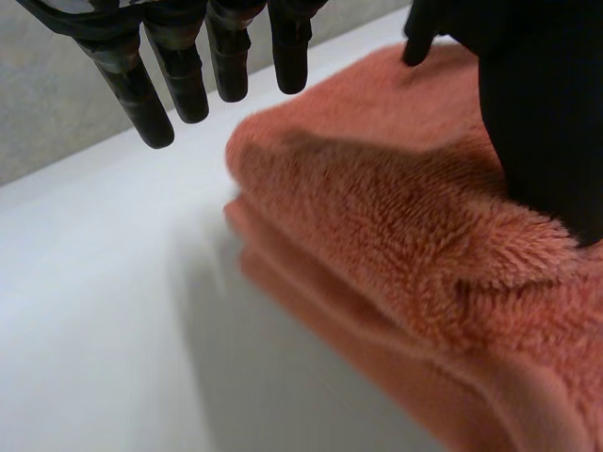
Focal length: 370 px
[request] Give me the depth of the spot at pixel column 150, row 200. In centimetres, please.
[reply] About 32.1cm
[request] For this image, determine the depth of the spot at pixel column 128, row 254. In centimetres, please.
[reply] About 26.7cm
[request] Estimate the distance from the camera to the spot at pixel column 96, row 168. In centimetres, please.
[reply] About 46.0cm
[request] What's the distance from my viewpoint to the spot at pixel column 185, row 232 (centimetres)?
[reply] About 27.2cm
